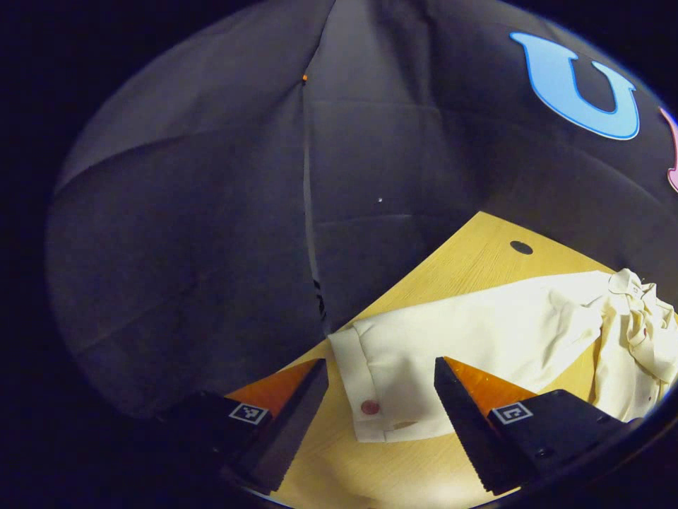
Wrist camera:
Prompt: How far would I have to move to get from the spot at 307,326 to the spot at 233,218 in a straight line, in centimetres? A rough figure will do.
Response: Around 38 cm

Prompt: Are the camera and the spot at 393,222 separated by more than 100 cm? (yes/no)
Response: No

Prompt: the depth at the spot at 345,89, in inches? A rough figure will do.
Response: Around 15 in

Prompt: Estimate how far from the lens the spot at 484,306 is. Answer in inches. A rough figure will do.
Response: Around 9 in

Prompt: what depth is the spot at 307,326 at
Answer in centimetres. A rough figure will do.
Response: Around 61 cm

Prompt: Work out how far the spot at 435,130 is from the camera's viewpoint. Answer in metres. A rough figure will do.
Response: Around 0.43 m

